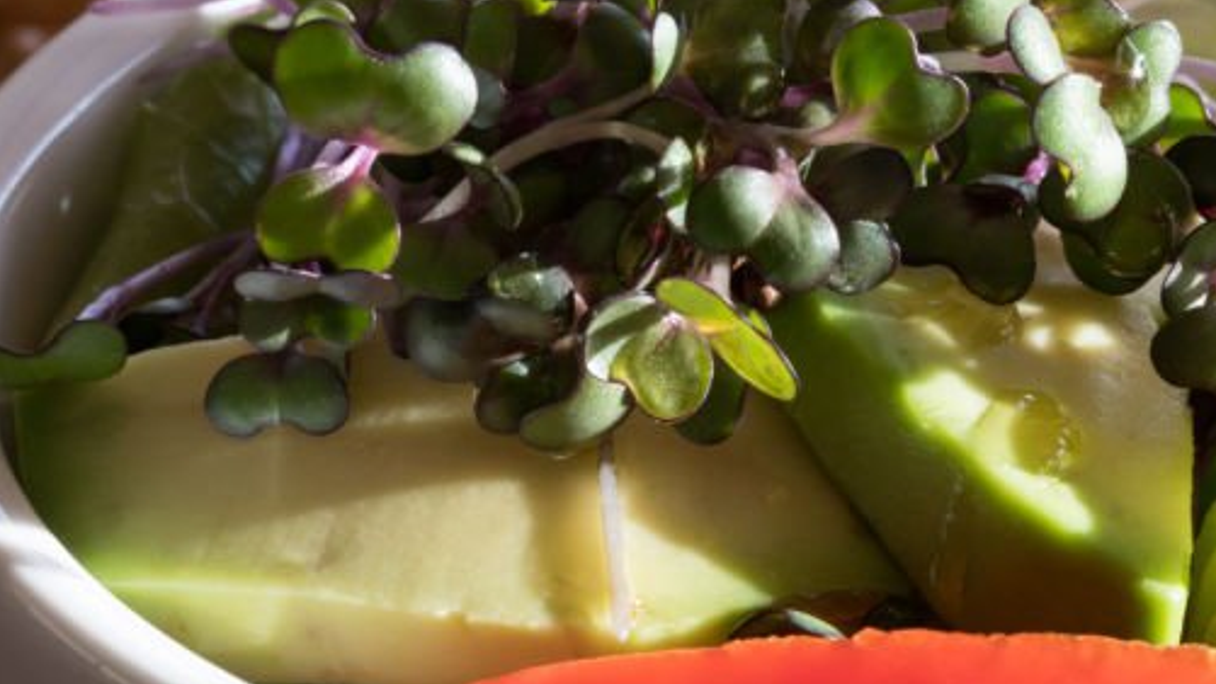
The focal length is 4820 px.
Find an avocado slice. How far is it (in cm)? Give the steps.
Pixel: (423, 527)
Endpoints: (23, 483), (901, 580)
Apparent size = sqrt((901 - 23)**2 + (580 - 483)**2) = 883 px
Actual size ~ 4.5 cm
Depth = focal length * actual size / apparent size = 4820 * 4.5 / 883 = 24.6 cm
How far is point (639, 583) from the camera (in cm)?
24.3
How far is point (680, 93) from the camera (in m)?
0.255
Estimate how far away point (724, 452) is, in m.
0.251
